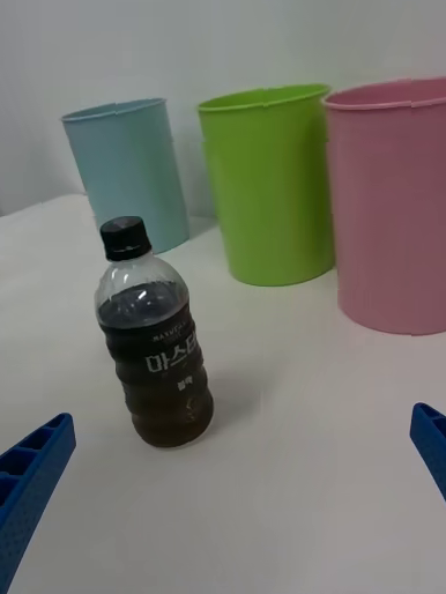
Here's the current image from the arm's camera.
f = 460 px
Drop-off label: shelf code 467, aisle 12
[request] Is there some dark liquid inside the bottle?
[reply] Yes, the bottle has dark liquid in it.
[request] The pink bin at 411,203 vs the bottle at 156,336: is the first one farther from the camera?
[reply] Yep
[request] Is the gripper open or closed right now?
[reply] It's open.
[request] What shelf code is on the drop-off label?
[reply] The shelf code is 467.
[request] Pixel 311,576 and pixel 149,473: which one is nearer to the camera? Reply in plain English.
[reply] When pixel 311,576 and pixel 149,473 are compared by distance to the camera, the closer is pixel 311,576.
[request] quick q: pixel 170,505 under 20 centimeters from the cam?
[reply] Nope
[request] I'd like the distance from the camera to pixel 386,161. Answer in centimeters. Reply in plain English.
[reply] The range from the camera to pixel 386,161 is 37.6 centimeters.
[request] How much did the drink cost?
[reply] I can't tell the price of the drink from this photo.
